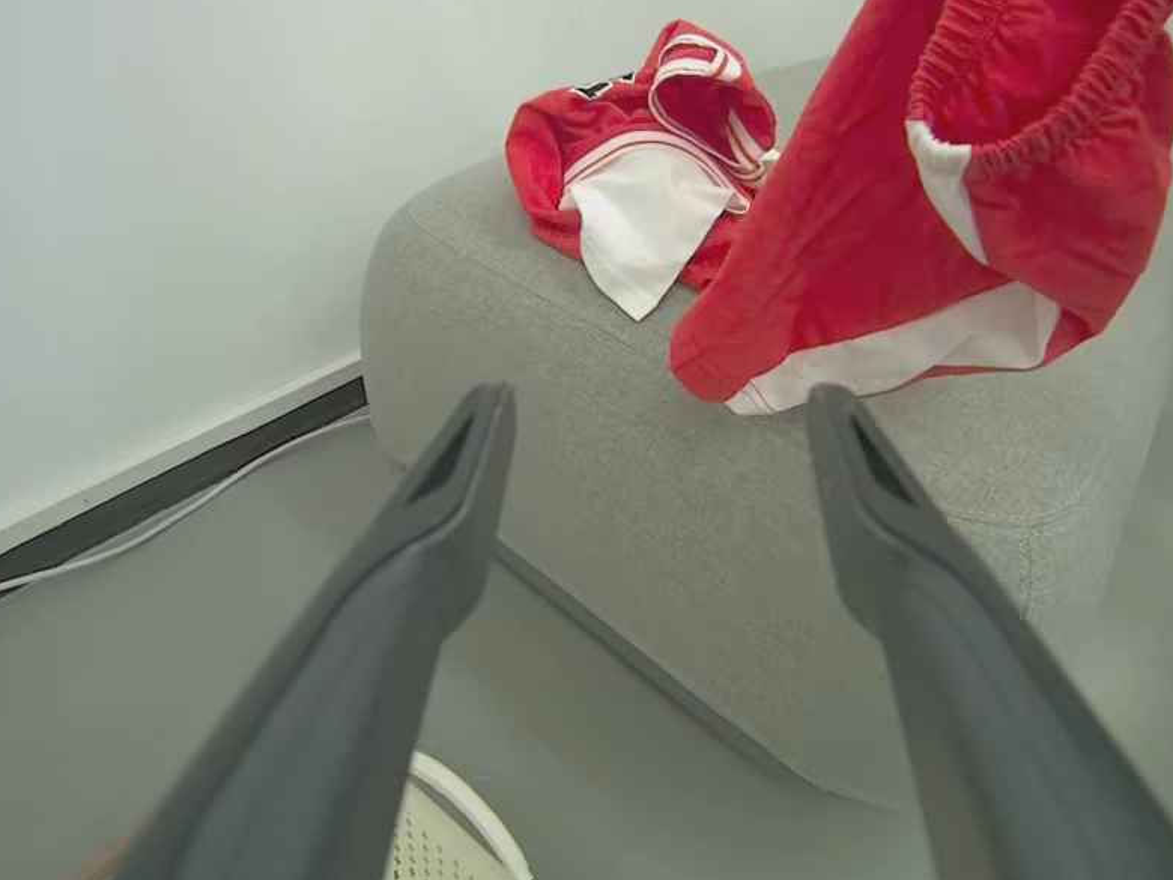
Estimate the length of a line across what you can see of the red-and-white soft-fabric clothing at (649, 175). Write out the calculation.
Actual span ≈ 16.5 cm
Endpoints: (537, 237), (771, 109)
Apparent span = √((771 - 537)² + (237 - 109)²) = 267 px
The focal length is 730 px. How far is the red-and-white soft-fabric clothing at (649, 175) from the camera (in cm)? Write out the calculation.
Depth = focal length × actual span / apparent span = 730 × 16.5 / 267 = 45.1 cm
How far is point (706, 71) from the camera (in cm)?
41.4
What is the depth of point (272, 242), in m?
0.629
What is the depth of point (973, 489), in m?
0.349
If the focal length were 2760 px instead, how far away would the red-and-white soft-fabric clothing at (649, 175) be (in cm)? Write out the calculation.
Depth = focal length × actual span / apparent span = 2760 × 16.5 / 267 = 170.6 cm
